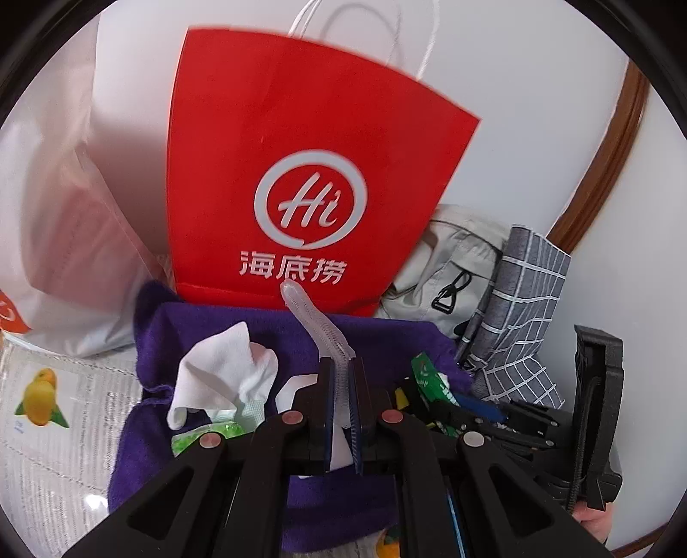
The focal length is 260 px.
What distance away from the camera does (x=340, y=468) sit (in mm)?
200

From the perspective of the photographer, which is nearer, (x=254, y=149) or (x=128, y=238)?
(x=254, y=149)

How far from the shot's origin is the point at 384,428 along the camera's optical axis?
0.07m

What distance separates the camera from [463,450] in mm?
58

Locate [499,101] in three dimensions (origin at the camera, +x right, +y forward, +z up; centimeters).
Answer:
(22.7, 24.3, 27.8)

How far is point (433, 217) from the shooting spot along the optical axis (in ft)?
0.91

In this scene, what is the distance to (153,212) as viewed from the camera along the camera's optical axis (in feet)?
0.83

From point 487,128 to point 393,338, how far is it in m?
0.33

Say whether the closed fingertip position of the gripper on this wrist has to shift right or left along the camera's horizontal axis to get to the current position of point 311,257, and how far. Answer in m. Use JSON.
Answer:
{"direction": "left", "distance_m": 0.024}

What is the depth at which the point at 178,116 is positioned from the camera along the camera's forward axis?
11.6 centimetres

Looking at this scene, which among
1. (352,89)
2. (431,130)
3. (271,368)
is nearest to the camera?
(352,89)

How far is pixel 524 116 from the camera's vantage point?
259mm

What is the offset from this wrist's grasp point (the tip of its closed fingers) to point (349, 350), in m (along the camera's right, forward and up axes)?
(0.006, 0.010, 0.007)

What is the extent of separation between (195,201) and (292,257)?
9.6cm

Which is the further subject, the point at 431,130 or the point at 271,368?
the point at 271,368

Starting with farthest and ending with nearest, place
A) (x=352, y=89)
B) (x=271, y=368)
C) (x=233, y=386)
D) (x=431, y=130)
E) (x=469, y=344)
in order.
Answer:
(x=469, y=344) → (x=271, y=368) → (x=233, y=386) → (x=431, y=130) → (x=352, y=89)

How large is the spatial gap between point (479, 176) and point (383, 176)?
0.854 feet

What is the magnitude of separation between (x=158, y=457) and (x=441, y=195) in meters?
0.31

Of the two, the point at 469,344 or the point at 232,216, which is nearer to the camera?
the point at 232,216

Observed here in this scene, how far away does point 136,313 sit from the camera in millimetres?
197

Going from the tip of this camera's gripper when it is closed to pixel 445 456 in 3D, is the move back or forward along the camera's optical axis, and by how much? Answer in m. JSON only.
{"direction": "back", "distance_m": 0.069}

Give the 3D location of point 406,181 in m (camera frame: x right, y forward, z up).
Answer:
(0.054, 0.192, 0.093)

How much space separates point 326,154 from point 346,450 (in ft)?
0.69

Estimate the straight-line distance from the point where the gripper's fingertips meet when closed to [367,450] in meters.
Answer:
0.07

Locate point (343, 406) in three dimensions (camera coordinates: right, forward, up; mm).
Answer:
(2, 127, -55)

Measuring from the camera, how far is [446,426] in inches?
7.45

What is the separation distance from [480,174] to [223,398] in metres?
0.44
